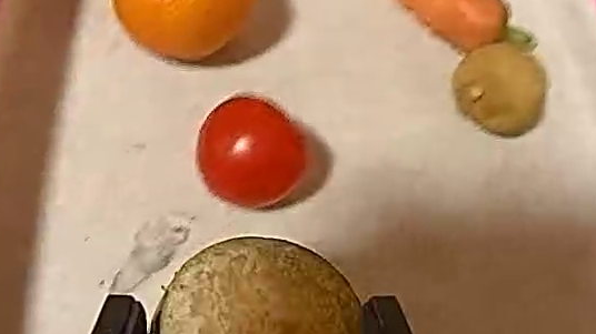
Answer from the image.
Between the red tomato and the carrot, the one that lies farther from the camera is the carrot.
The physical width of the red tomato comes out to 26 mm.
